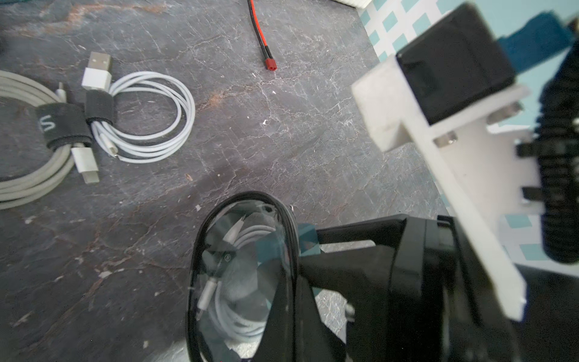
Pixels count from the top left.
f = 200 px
From where this photo was taken, how far away is the spot at pixel (153, 25)? I need it in centimetres. A rough figure will do. Format: JSON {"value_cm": 19}
the depth at the spot at pixel (369, 279)? I need it in centimetres. A rough figure will do. Format: JSON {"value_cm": 7}
Is the distance from the camera to the spot at pixel (450, 150) smaller than the distance from the camera to the spot at pixel (292, 198)? Format: JSON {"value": true}
Is the spot at pixel (456, 279) farther from the camera than the spot at pixel (270, 198)? Format: JSON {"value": false}
